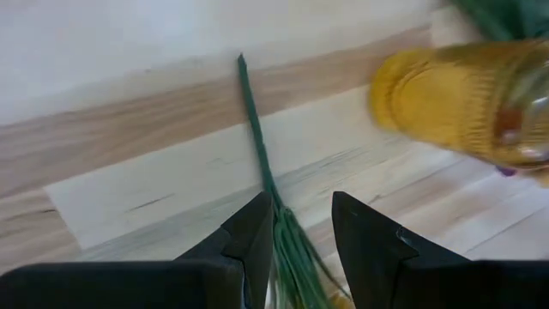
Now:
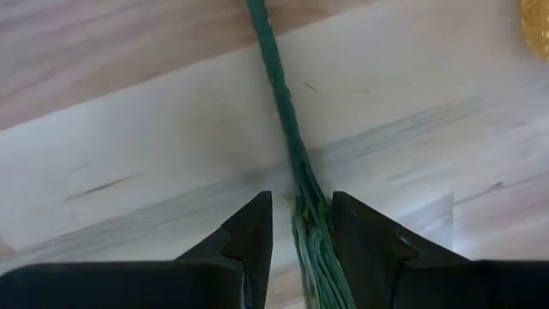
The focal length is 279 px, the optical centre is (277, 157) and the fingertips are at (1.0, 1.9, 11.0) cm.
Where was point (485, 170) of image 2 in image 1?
[369, 188]
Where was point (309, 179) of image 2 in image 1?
[275, 194]
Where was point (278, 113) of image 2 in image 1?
[258, 156]
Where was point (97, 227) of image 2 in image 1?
[140, 231]
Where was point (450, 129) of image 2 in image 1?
[347, 164]
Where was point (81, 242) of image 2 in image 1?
[126, 242]
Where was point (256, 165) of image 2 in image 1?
[243, 187]
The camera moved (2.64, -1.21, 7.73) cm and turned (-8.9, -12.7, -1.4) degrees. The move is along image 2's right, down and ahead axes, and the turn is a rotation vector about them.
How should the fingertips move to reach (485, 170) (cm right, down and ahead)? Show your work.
Match in image 1: (369, 188)
Lens distortion: small
Without the rotation = (369, 188) rotated by (8.9, 12.7, 1.4) degrees = (443, 149)
Disparity in x = 443 - 485 = -42 px
Pixels from centre = 443 - 277 = 166 px
Depth = (focal length × move right - pixels from centre × move ahead) / disparity = (279 × 2.64 - 166 × 7.73) / (-42) = (736.56 - 1283.18) / (-42) = -546.62 / (-42) = 13.0 cm
Right of the camera = (x - centre x) × depth / focal length = (485 - 277) × 13.0 / 279 = 9.7 cm
Down from the camera = (y - centre y) × depth / focal length = (170 - 157) × 13.0 / 279 = 0.6 cm
From the fingertips = (right, down, depth) - fingertips = (9.7, 0.6, 13.0) - (1.0, 1.9, 11.0) = (8.7, -1.3, 2.0) cm
Between the fingers? no
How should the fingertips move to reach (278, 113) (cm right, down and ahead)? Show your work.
Match in image 1: (258, 156)
Lens distortion: small
Without the rotation = (258, 156) rotated by (8.9, 12.7, 1.4) degrees = (321, 112)
Disparity in x = 321 - 278 = 43 px
Pixels from centre = 321 - 277 = 44 px
Depth = (focal length × move right - pixels from centre × move ahead) / disparity = (279 × 2.64 - 44 × 7.73) / 43 = (736.56 - 340.12) / 43 = 396.44 / 43 = 9.2 cm
Right of the camera = (x - centre x) × depth / focal length = (278 - 277) × 9.2 / 279 = 0.0 cm
Down from the camera = (y - centre y) × depth / focal length = (113 - 157) × 9.2 / 279 = -1.5 cm
From the fingertips = (right, down, depth) - fingertips = (0.0, -1.5, 9.2) - (1.0, 1.9, 11.0) = (-1.0, -3.4, -1.8) cm
Between the fingers? no
